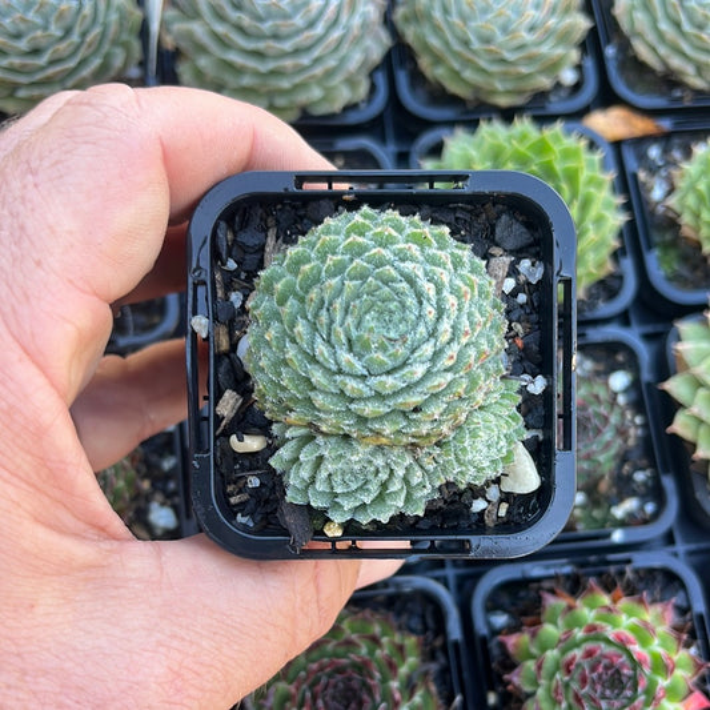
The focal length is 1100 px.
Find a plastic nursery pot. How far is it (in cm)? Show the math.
Pixel: (223, 323)
Endpoints: (188, 299), (572, 424)
Size in the image = sqrt((572 - 188)^2 + (424 - 299)^2) = 404 px
Actual size: about 7.7 cm
Depth = focal length * actual size / size in the image = 1100 * 7.7 / 404 = 21.0 cm
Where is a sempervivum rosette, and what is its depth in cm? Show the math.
Pixel: (374, 332)
Endpoints: (249, 329), (502, 332)
Size in the image = sqrt((502 - 249)^2 + (332 - 329)^2) = 253 px
Actual size: about 4.3 cm
Depth = focal length * actual size / size in the image = 1100 * 4.3 / 253 = 18.7 cm
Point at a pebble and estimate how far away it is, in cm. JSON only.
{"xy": [520, 472], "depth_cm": 20.9}
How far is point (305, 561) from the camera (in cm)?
20.6
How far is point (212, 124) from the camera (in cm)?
21.2
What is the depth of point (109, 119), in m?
0.193
